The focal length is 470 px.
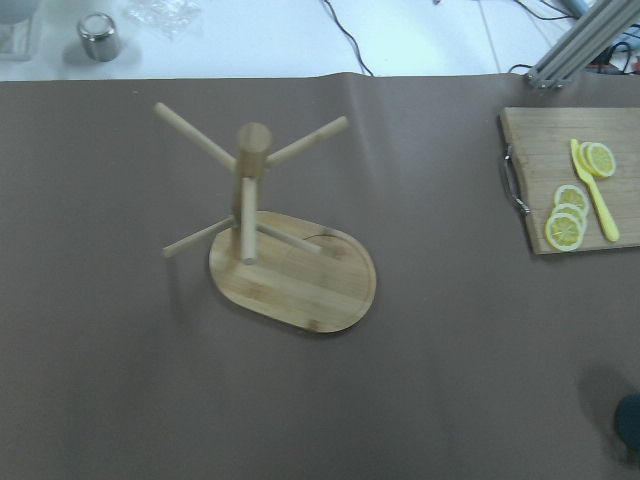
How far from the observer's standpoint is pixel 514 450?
591 millimetres

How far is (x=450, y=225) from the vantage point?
2.208 ft

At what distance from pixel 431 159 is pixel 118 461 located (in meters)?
0.566

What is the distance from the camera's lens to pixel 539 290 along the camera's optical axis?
66.8 centimetres

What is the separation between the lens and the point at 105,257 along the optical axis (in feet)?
1.859

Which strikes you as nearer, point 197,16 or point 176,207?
point 176,207

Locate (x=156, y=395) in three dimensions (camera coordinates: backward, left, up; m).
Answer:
(-0.530, 0.187, -0.174)

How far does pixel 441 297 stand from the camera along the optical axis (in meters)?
0.636

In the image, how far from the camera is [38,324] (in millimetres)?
530

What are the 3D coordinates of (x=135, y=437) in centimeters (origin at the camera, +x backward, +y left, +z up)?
(-51.4, 20.5, -21.5)

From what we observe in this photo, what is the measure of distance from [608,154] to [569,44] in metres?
0.184

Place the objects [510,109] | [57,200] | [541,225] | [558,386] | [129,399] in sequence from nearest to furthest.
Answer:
[129,399]
[57,200]
[558,386]
[541,225]
[510,109]

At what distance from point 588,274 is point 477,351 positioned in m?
0.225

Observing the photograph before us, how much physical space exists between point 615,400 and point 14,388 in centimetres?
75.6

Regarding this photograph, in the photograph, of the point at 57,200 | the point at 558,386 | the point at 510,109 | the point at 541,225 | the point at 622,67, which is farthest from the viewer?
the point at 622,67

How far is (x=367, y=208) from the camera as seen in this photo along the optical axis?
2.149ft

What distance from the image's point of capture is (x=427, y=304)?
629 mm

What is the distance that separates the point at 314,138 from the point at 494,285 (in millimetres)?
400

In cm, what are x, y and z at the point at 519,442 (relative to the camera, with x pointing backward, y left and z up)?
(-59.5, -25.5, -25.6)

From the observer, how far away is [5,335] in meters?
0.520

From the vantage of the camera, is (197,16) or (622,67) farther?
(622,67)

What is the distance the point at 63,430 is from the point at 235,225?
0.963ft
